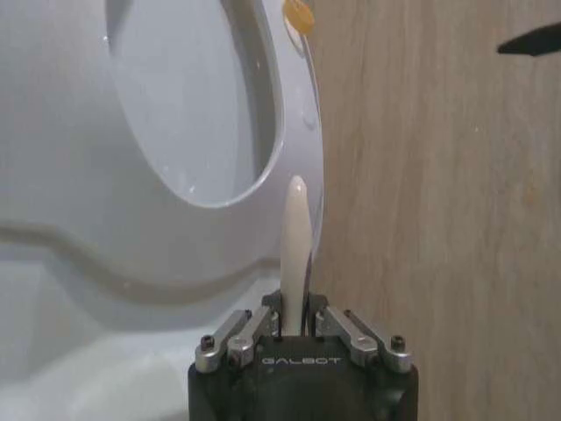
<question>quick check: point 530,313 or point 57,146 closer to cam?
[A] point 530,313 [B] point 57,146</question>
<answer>[B] point 57,146</answer>
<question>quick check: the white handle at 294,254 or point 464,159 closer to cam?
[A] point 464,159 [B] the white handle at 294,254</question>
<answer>[B] the white handle at 294,254</answer>
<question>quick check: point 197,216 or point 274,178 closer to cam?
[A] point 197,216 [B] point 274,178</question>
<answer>[A] point 197,216</answer>
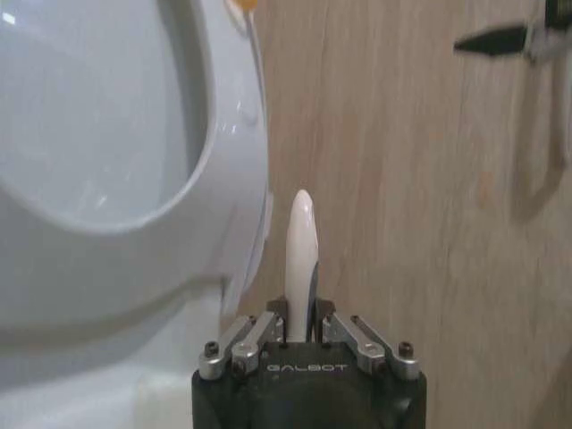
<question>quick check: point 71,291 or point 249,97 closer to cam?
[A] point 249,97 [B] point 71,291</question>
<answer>[B] point 71,291</answer>
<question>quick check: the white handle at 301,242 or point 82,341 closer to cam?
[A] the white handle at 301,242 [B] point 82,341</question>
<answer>[A] the white handle at 301,242</answer>
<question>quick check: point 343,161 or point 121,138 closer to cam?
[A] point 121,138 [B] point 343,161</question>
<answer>[A] point 121,138</answer>
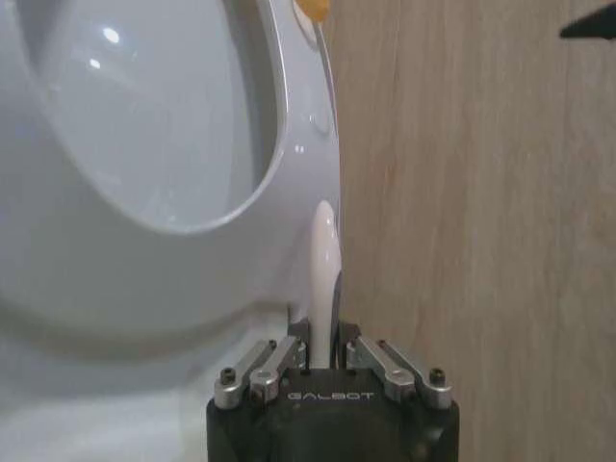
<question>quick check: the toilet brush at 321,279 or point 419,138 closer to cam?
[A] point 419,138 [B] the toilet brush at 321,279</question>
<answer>[B] the toilet brush at 321,279</answer>
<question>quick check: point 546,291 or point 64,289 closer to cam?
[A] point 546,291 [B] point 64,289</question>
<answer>[B] point 64,289</answer>
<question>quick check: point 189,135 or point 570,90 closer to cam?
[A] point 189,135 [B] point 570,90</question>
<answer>[A] point 189,135</answer>
